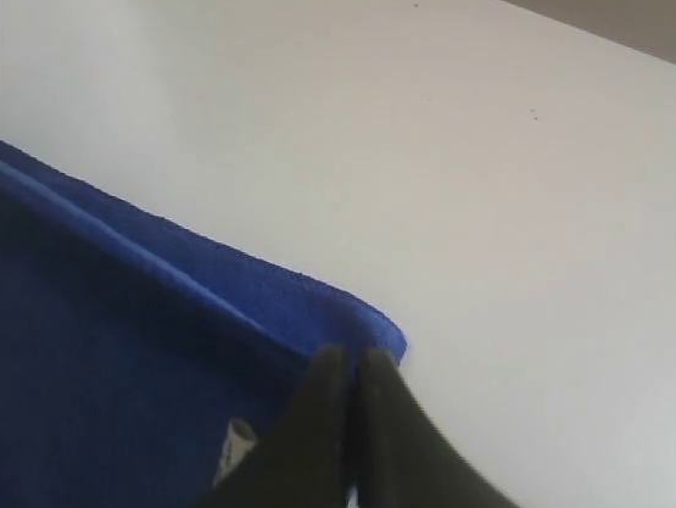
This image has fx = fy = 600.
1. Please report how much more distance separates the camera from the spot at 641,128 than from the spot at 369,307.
67 millimeters.
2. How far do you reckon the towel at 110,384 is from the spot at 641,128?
311 millimeters.
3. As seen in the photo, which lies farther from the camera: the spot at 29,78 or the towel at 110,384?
The spot at 29,78.
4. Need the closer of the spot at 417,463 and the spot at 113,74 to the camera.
The spot at 417,463.
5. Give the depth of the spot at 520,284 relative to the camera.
289 millimeters.
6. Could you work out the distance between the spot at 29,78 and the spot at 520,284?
305 millimeters.
